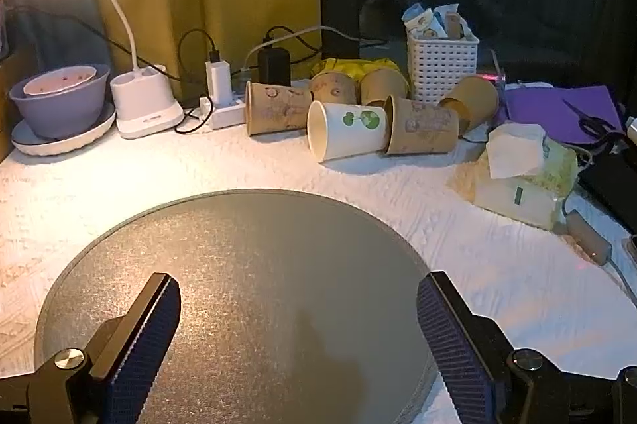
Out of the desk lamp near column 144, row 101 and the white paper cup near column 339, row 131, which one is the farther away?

the desk lamp

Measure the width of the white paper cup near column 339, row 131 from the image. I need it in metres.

0.058 m

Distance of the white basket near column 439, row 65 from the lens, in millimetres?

553 mm

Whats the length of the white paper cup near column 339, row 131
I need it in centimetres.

9.9 cm

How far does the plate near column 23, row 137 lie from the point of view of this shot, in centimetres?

51.5 cm

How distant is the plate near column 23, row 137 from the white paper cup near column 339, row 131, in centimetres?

46.8 cm

